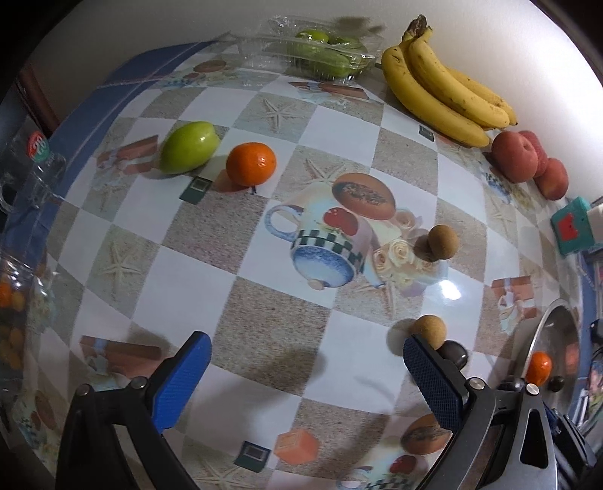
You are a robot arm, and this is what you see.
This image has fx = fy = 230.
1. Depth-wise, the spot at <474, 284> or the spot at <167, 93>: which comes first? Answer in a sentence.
Between the spot at <474, 284> and the spot at <167, 93>, the lens is nearest to the spot at <474, 284>.
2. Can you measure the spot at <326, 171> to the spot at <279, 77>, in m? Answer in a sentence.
The 3D distance between the spot at <326, 171> and the spot at <279, 77> comes to 0.165 m.
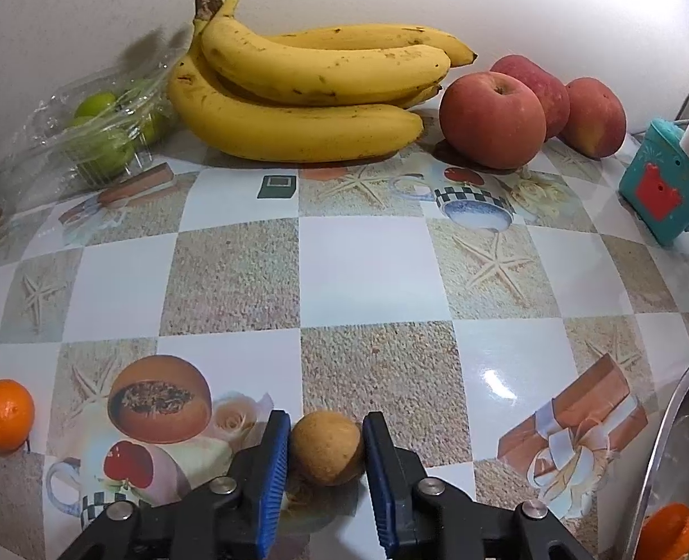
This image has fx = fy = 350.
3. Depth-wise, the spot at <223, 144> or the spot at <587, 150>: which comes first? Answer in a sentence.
Between the spot at <223, 144> and the spot at <587, 150>, the lens is nearest to the spot at <223, 144>.
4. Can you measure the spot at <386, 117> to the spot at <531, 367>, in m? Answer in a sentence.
The 3D distance between the spot at <386, 117> and the spot at <531, 367> comes to 0.159 m.
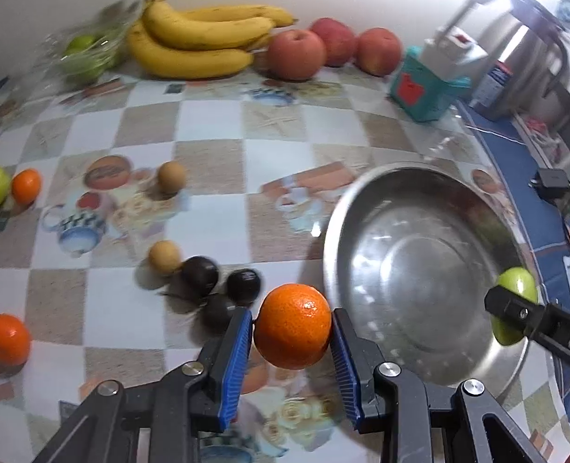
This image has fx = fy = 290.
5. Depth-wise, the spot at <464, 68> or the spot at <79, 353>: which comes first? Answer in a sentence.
Between the spot at <464, 68> and the spot at <79, 353>, the lens is nearest to the spot at <79, 353>.
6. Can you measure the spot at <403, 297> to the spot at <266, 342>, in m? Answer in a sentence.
The 3D distance between the spot at <403, 297> and the spot at <266, 342> comes to 0.156 m.
